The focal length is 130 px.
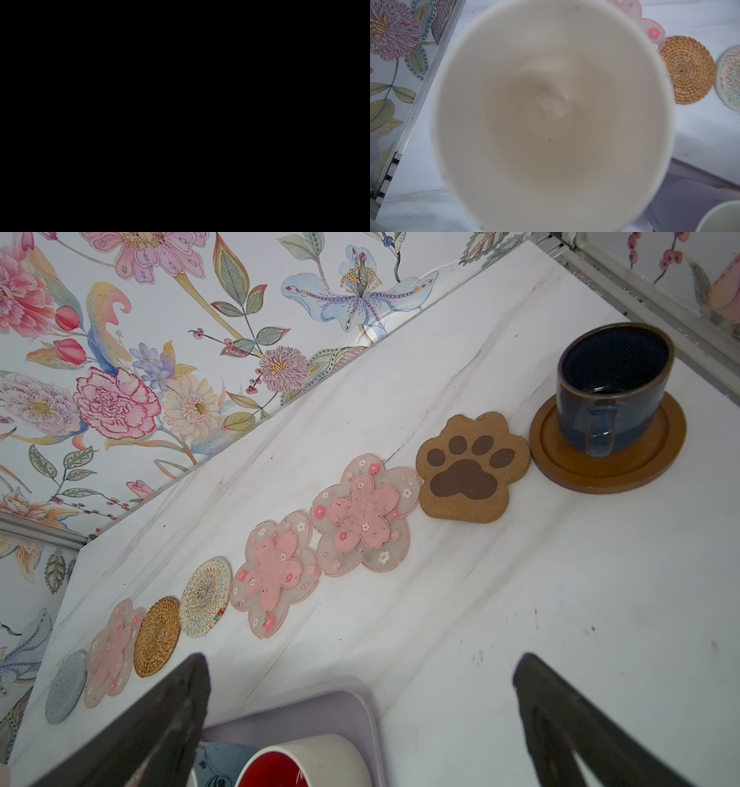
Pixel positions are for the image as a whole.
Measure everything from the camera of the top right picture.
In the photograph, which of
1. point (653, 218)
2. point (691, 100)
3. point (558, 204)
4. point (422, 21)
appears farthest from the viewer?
point (422, 21)

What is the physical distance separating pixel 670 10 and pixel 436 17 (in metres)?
0.447

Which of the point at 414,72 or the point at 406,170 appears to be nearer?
the point at 406,170

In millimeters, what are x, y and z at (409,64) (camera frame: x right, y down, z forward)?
(-280, -88, 253)

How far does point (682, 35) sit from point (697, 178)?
0.220 metres

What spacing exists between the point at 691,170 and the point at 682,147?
34 millimetres

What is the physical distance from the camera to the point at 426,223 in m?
0.211

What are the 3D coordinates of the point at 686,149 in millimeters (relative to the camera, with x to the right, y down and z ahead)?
(214, 55, 209)

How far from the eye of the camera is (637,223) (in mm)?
200

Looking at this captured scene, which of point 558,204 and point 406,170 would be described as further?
point 406,170

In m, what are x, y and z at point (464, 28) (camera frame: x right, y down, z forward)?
(-0.160, -0.142, 0.234)

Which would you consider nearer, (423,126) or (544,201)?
(544,201)

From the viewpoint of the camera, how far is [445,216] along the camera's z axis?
21.1 cm

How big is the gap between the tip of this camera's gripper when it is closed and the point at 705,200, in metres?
0.160

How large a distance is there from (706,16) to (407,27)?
52.5 cm

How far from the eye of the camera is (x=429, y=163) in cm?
21.8

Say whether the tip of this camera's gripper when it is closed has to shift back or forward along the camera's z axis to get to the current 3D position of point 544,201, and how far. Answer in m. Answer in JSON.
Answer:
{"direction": "back", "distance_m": 0.023}

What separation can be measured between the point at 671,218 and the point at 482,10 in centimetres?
39.6

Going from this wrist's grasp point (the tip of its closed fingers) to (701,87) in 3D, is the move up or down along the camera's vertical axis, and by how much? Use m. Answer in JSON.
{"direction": "up", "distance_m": 0.089}

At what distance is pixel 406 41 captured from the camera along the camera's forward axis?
23.7cm

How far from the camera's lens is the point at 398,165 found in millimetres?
219

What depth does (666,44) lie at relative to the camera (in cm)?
22.0

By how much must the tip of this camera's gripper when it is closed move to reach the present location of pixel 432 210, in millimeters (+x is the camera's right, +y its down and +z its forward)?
(-195, 99, 118)

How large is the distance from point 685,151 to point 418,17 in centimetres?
51.5

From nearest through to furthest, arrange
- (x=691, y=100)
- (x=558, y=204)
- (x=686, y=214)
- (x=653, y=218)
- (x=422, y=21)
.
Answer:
(x=558, y=204) < (x=686, y=214) < (x=653, y=218) < (x=691, y=100) < (x=422, y=21)

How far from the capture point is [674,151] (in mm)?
210

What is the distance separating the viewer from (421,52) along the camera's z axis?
0.265 metres
